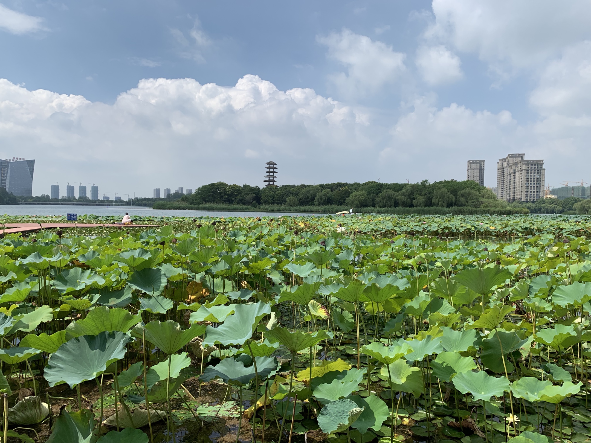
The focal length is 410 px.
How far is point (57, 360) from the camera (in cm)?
214.9
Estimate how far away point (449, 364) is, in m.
2.22
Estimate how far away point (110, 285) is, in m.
2.35
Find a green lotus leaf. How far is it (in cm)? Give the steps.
Pixel: (85, 358)
Endpoints: (44, 377), (130, 337)
Size in the image = √((130 − 44)² + (377 − 337)²) = 95 px
Actual size ≈ 50.0 cm
Depth = focal length × actual size / size in the image = 410 × 50.0 / 95 = 215.8 cm
